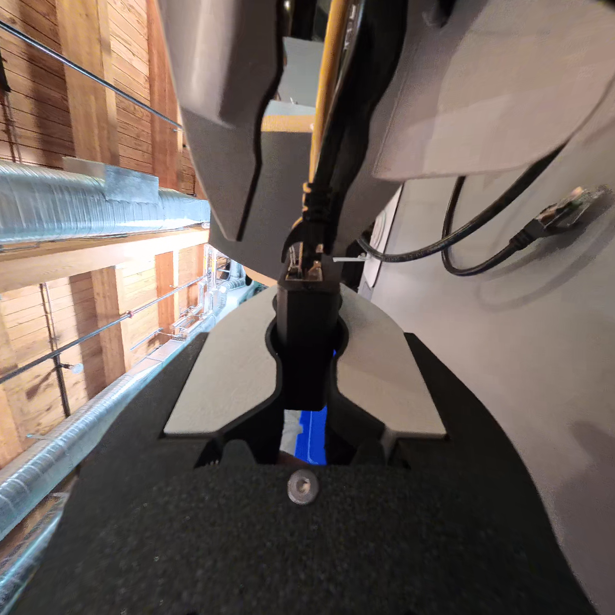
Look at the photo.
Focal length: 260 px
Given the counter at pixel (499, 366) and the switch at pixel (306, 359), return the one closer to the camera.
The switch
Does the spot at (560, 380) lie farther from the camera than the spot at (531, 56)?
Yes
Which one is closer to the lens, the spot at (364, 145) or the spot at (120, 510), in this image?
The spot at (120, 510)
